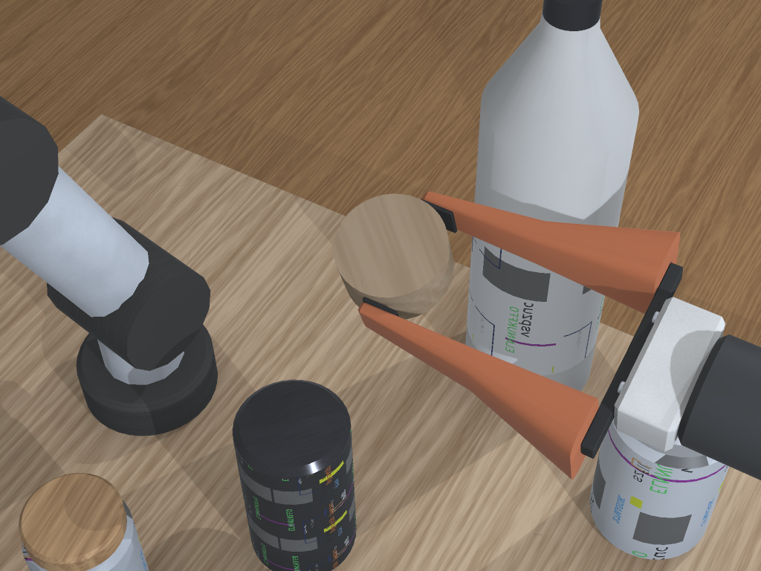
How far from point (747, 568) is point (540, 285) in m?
0.218

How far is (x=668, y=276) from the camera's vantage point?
0.527 metres

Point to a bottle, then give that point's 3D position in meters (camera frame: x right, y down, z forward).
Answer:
[549, 173], at (0.092, -0.061, 0.678)

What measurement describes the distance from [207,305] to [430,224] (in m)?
0.285

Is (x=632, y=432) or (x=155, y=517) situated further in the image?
(x=155, y=517)

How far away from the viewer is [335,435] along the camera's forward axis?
0.687 meters

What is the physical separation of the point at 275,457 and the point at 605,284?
228 mm

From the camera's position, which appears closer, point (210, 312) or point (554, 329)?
point (554, 329)

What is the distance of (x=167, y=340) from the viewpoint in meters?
0.781

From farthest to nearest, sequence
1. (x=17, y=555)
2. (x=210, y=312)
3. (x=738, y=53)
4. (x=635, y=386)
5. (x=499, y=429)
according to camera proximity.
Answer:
(x=738, y=53)
(x=210, y=312)
(x=499, y=429)
(x=17, y=555)
(x=635, y=386)

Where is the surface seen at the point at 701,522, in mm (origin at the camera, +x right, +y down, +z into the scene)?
(192, 141, 745)

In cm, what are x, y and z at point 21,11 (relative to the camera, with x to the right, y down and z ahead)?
(-61.3, -46.8, 213.1)

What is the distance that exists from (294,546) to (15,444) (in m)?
0.223

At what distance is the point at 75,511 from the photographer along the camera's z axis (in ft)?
2.257

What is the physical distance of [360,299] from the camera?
0.549 m

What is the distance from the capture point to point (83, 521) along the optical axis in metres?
0.684

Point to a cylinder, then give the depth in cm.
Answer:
(394,254), 54.3 cm

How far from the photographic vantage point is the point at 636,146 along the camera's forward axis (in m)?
1.891

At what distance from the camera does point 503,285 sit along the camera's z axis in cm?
76.0
